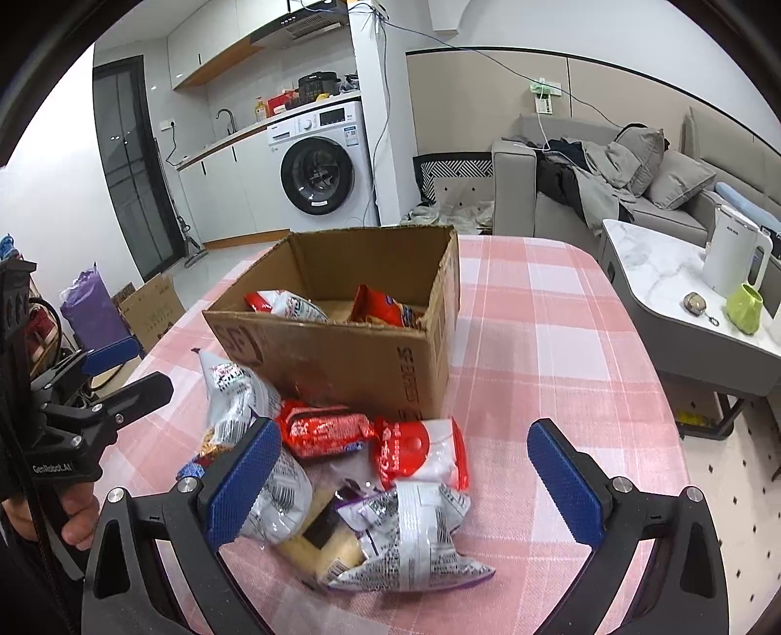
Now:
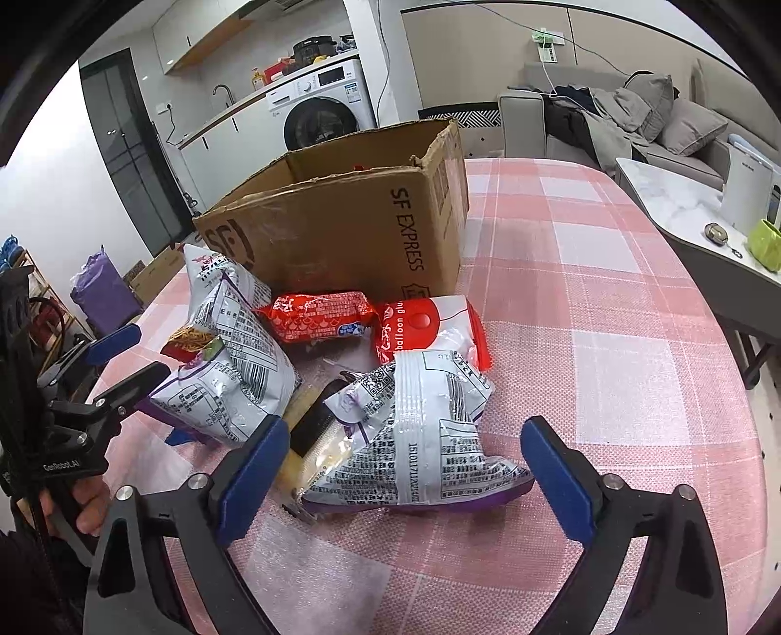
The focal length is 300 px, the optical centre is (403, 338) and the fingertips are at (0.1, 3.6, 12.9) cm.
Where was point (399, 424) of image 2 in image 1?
[402, 546]
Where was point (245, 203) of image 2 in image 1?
[257, 319]
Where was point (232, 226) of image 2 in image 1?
[243, 331]
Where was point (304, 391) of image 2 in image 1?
[316, 495]
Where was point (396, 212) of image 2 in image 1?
[400, 363]
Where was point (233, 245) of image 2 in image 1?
[243, 346]
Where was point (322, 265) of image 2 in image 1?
[328, 383]
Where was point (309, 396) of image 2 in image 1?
[320, 499]
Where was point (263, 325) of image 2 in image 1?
[285, 448]
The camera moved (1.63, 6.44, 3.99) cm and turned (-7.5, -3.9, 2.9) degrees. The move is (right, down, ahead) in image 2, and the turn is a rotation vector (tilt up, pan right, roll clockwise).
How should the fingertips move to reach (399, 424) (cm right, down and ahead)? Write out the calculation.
In image 1: (402, 546)
Lens distortion: too large to triangulate
Depth: about 11.1 cm
Right of the camera = (x - centre x) * depth / focal length = (399 - 403) * 11.1 / 300 = -0.1 cm
Down from the camera = (y - centre y) * depth / focal length = (424 - 338) * 11.1 / 300 = 3.2 cm
Offset = (right, down, depth) - fingertips = (-0.1, 3.2, 11.1) - (0.1, 3.6, 12.9) = (-0.2, -0.4, -1.8) cm
Would closing now pinch that exact spot? yes
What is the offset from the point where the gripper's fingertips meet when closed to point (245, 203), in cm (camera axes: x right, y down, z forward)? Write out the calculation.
In image 1: (257, 319)
Lens distortion: too large to triangulate
Depth: about 19.1 cm
Right of the camera: about -12.3 cm
Down from the camera: about -10.4 cm
Offset = (right, down, depth) - fingertips = (-12.3, -10.4, 19.1) - (0.1, 3.6, 12.9) = (-12.4, -14.0, 6.2) cm
Would closing now pinch that exact spot? no
